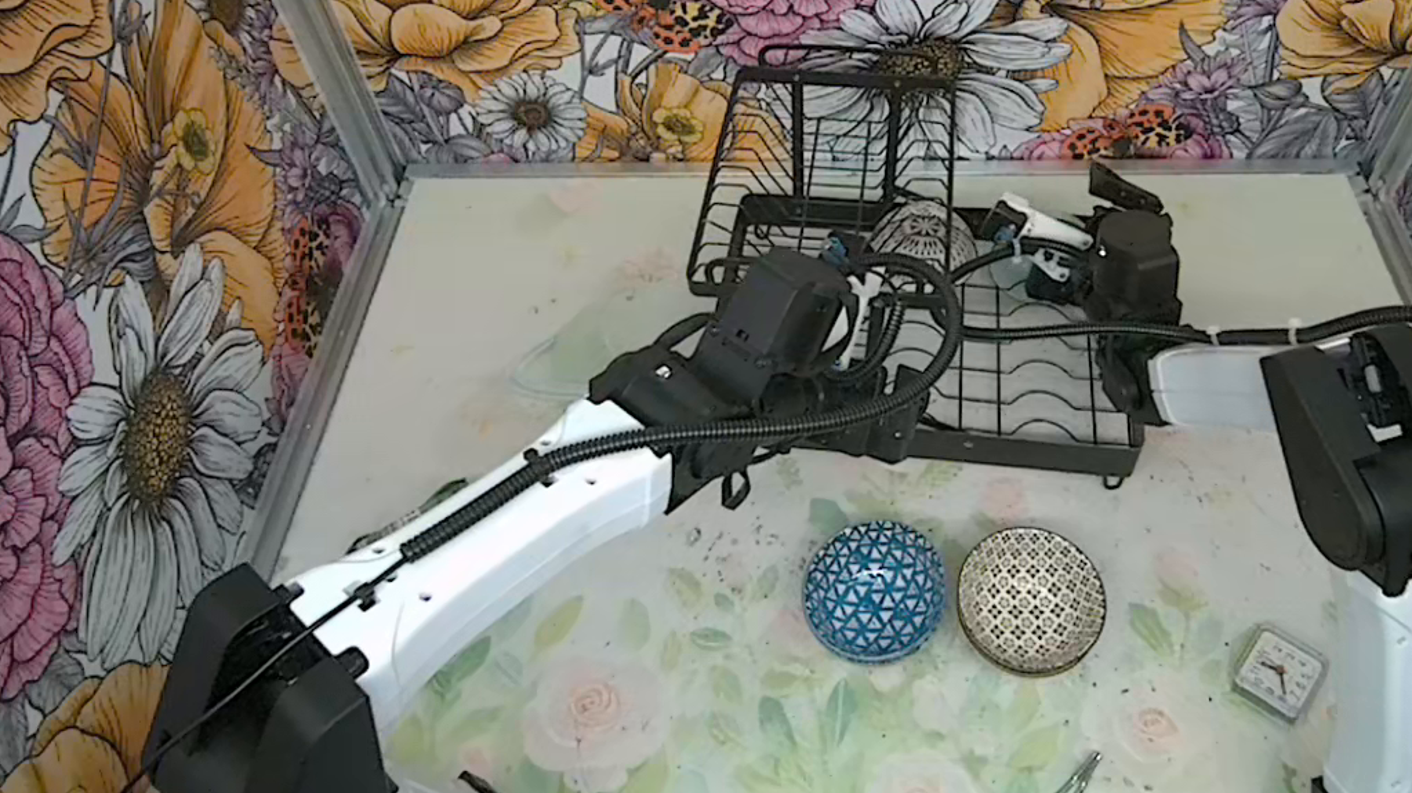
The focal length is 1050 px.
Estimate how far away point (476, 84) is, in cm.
118.7
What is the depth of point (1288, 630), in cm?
86.7
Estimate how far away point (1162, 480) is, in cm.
98.6
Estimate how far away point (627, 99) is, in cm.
120.5
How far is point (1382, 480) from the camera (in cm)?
56.9
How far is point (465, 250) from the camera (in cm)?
116.7
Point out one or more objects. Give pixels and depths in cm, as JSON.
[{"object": "blue triangle pattern bowl", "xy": [875, 589], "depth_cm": 88.8}, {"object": "brown dotted pattern bowl", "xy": [1033, 601], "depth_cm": 87.6}]
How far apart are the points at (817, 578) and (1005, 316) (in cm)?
35.3
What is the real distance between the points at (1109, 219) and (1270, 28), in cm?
43.9
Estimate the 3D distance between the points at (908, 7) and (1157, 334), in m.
0.456
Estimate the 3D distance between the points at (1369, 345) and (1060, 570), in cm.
34.2
